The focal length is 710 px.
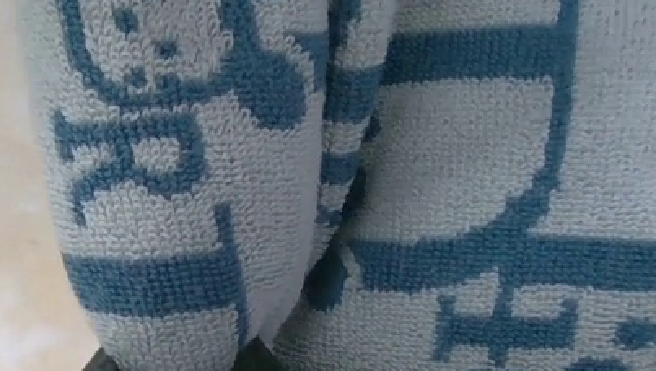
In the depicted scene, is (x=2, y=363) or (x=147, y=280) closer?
(x=147, y=280)

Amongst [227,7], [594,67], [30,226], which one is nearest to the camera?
[227,7]

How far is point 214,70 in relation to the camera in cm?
10.3

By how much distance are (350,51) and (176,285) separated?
50 millimetres

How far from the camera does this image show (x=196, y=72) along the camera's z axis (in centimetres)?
10.2

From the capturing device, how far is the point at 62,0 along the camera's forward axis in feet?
0.319

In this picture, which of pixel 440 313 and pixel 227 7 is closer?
pixel 227 7

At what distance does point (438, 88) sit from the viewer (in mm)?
136

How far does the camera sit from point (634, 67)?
0.135m

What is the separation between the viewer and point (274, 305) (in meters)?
0.121

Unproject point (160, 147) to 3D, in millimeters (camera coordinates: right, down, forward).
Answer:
(-25, -6, 102)

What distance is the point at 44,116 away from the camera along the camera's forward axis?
10.3 cm

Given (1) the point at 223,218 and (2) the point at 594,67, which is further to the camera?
(2) the point at 594,67

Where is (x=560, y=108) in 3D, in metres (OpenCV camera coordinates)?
(0.041, -0.013, 0.135)

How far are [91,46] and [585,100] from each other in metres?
0.087

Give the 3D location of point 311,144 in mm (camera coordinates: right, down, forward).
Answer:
(-3, -7, 118)

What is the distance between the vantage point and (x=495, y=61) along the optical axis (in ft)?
0.443

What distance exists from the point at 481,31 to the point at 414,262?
0.142 ft

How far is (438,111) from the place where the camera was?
5.35 inches

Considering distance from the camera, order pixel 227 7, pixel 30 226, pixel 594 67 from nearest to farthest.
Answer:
pixel 227 7, pixel 594 67, pixel 30 226

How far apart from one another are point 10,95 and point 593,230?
0.124m

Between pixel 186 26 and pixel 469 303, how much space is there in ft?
0.243
